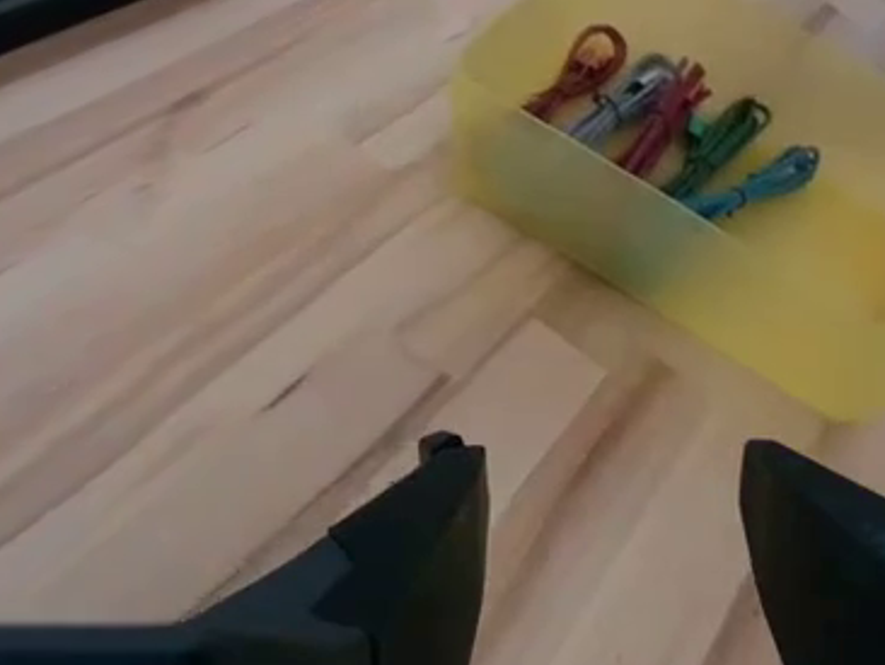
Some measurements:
- end effector tip to the yellow plastic tray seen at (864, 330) distance: 23.3 centimetres
